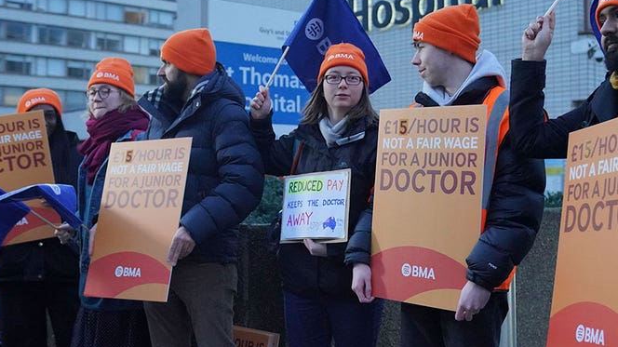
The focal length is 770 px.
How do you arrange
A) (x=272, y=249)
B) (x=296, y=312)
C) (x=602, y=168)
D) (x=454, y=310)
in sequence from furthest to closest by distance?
1. (x=272, y=249)
2. (x=296, y=312)
3. (x=454, y=310)
4. (x=602, y=168)

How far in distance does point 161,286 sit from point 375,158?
1101 millimetres

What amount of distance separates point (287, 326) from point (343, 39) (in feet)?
5.88

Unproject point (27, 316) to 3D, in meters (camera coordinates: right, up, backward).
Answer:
(-1.62, -0.82, -4.46)

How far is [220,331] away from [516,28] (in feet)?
43.0

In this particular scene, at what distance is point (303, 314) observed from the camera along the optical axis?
3441 mm

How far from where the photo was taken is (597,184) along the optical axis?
2.26 metres

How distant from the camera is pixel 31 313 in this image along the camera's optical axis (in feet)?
14.7

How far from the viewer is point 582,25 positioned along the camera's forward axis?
13.6 metres

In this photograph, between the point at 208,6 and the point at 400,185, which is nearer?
the point at 400,185

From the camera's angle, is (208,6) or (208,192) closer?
(208,192)

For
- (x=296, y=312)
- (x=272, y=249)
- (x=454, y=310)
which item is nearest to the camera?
(x=454, y=310)

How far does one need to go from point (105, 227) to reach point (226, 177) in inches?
25.9

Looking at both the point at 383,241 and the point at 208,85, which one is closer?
the point at 383,241

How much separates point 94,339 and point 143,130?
114 cm

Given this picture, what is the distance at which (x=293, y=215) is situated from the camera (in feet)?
11.6

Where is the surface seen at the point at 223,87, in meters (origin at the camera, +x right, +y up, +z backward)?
(-0.41, 0.41, -3.71)

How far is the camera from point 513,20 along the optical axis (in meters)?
15.4

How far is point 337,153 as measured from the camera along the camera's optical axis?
136 inches

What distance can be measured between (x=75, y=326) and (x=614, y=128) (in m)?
3.14

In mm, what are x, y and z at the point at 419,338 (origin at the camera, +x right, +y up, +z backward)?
(423, -632, -2923)

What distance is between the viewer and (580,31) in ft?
44.6

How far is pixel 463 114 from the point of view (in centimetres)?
281
